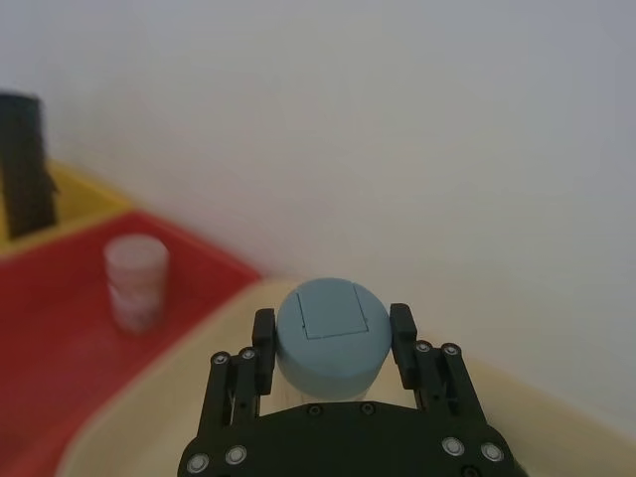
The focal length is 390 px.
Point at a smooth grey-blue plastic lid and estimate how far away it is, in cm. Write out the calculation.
Location: (332, 327)
Edge pixels: (278, 339), (391, 339)
Span in pixels = 391 - 278 = 113 px
Physical span ≈ 4.5 cm
Depth = focal length * physical span / span in pixels = 390 * 4.5 / 113 = 15.5 cm
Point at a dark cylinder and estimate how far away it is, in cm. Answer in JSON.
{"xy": [27, 186], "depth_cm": 38.4}
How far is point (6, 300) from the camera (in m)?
0.33
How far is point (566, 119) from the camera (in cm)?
23.4
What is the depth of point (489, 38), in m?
0.24
